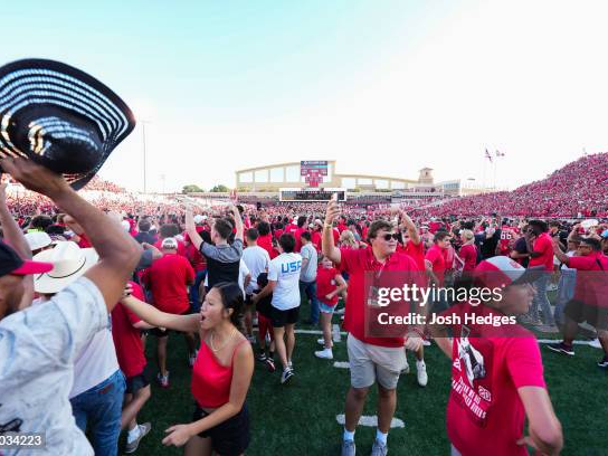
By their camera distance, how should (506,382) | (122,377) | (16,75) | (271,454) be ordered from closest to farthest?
(16,75)
(506,382)
(122,377)
(271,454)

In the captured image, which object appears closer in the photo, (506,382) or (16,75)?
(16,75)

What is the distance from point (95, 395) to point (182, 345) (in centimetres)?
317

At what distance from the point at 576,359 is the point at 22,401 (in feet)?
22.5

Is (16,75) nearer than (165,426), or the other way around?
(16,75)

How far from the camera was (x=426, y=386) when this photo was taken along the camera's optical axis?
4.12 metres

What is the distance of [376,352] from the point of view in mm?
2830

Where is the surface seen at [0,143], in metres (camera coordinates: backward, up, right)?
(-0.89, 0.26, -0.92)

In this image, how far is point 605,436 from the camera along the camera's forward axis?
331cm

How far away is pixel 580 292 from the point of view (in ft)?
16.0

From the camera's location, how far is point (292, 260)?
425 cm

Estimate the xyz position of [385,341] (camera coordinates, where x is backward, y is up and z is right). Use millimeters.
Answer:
(-2819, -1087, 775)

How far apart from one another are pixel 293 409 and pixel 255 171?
2879 inches

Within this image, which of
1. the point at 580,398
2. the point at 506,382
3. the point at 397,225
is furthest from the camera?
the point at 397,225

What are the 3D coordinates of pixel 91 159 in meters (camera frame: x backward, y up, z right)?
(-0.92, 0.22, -0.67)

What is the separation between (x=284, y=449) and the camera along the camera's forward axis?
9.98 ft

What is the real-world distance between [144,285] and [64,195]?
376 centimetres

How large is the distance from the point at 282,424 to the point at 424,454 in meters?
1.53

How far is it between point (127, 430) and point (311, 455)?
194 cm

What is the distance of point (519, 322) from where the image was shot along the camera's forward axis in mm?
1681

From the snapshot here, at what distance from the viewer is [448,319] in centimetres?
259

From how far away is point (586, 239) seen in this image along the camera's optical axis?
183 inches

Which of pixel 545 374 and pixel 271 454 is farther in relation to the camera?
pixel 545 374
